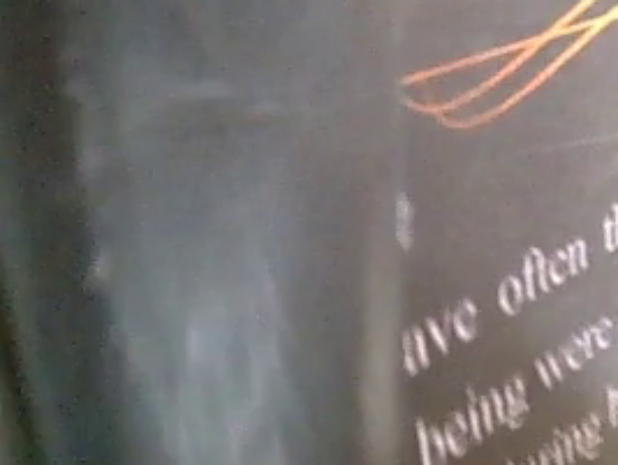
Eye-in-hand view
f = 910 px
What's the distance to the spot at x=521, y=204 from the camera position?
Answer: Approximately 6.0 cm
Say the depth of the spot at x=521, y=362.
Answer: Approximately 6.1 cm
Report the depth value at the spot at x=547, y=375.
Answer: Approximately 6.3 cm
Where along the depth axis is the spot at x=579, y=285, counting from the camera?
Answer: Approximately 6.4 cm
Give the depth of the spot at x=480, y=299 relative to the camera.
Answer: Approximately 5.9 cm
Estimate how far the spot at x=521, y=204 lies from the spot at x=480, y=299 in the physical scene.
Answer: Approximately 0.7 cm
